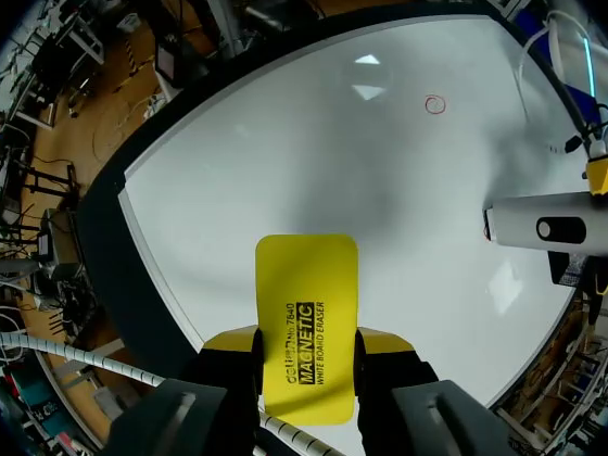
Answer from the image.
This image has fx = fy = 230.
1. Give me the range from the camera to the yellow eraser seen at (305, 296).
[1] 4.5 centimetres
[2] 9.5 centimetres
2
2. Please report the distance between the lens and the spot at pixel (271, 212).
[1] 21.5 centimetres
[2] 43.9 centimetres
1
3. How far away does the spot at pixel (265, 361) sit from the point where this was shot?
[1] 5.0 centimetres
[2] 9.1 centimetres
2
